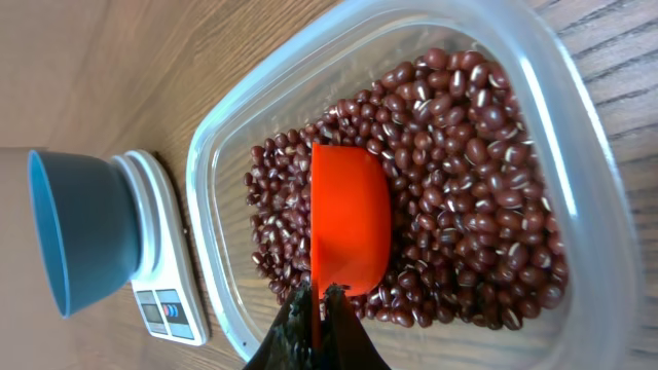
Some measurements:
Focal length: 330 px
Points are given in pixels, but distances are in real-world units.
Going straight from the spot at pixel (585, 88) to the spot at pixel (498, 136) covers 4.4 centimeters.
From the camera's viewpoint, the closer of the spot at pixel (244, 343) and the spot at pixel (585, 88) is the spot at pixel (585, 88).
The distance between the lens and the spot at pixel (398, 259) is 13.3 centimeters.
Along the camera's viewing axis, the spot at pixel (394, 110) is 12.2 centimeters out.
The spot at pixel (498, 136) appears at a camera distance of 9.9 centimeters.
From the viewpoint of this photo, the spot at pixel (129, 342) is 55.6 centimeters away.
